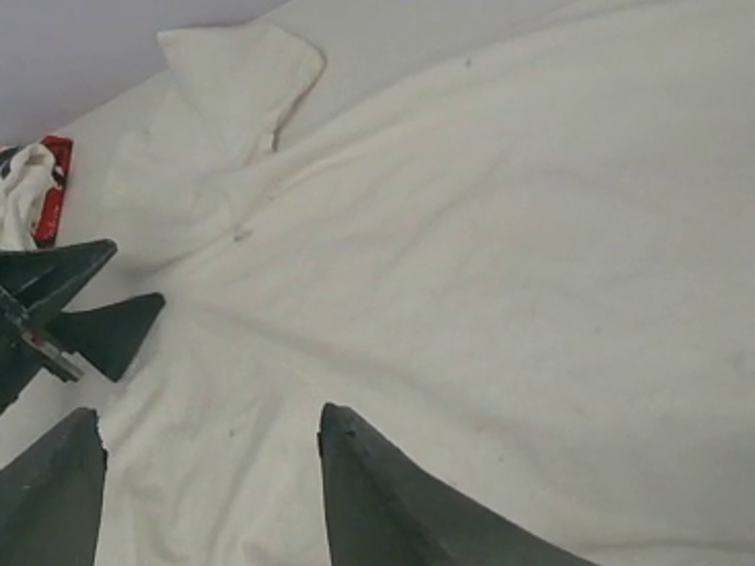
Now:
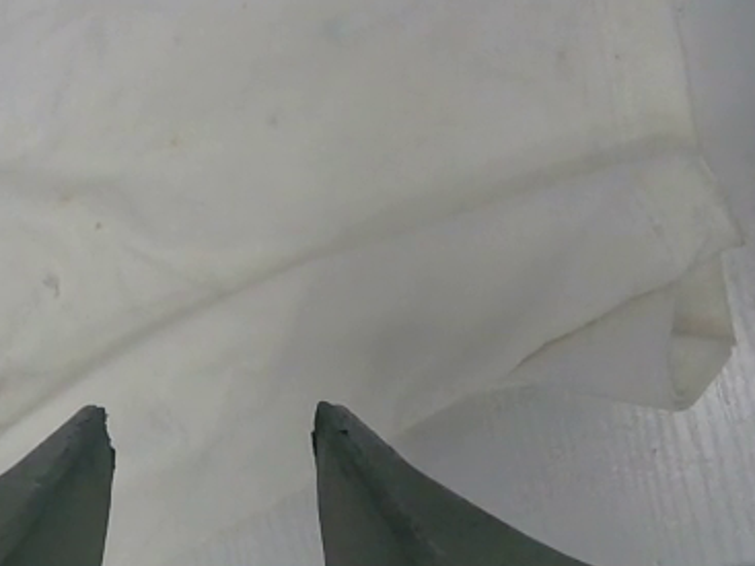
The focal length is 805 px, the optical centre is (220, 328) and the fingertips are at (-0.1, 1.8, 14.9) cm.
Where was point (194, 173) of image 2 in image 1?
[589, 442]
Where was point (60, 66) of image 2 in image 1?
[495, 323]
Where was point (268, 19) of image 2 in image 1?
[680, 337]
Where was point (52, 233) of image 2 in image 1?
[462, 453]
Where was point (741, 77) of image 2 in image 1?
out of view
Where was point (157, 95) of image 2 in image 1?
[571, 369]
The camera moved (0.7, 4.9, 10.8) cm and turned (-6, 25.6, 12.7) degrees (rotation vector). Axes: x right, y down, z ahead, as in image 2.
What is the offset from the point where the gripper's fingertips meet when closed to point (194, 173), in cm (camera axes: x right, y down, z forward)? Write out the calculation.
Same point in image 1: (589, 442)
Lens distortion: small
Corrected for the turn = (589, 442) rotated by (6, -25.6, -12.7) degrees = (213, 312)
Parallax in y = 312 - 173 = 139 px
Pixels from centre = 312 - 328 = -16 px
Depth = (focal length * move down - pixels from centre * move ahead) / parallax = (805 * 4.9 - (-16) * 10.8) / 139 = (3944.5 - (-172.8)) / 139 = 4117.3 / 139 = 29.6 cm
Right of the camera = (x - centre x) * depth / focal length = (194 - 220) * 29.6 / 805 = -1.0 cm
Down from the camera = (y - centre y) * depth / focal length = (173 - 328) * 29.6 / 805 = -5.7 cm
Offset = (right, down, depth) - fingertips = (-1.0, -5.7, 29.6) - (-0.1, 1.8, 14.9) = (-0.9, -7.5, 14.7) cm
Between the fingers? no
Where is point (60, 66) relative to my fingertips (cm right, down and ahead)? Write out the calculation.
Same point in image 1: (495, 323)
Lens distortion: small
Corrected for the turn = (495, 323) rotated by (6, -25.6, -12.7) degrees = (111, 221)
Parallax in y = 221 - 66 = 155 px
Pixels from centre = 221 - 328 = -107 px
Depth = (focal length * move down - pixels from centre * move ahead) / parallax = (805 * 4.9 - (-107) * 10.8) / 155 = (3944.5 - (-1155.6)) / 155 = 5100.1 / 155 = 32.9 cm
Right of the camera = (x - centre x) * depth / focal length = (60 - 220) * 32.9 / 805 = -6.5 cm
Down from the camera = (y - centre y) * depth / focal length = (66 - 328) * 32.9 / 805 = -10.7 cm
Offset = (right, down, depth) - fingertips = (-6.5, -10.7, 32.9) - (-0.1, 1.8, 14.9) = (-6.4, -12.5, 18.0) cm
Between the fingers? no
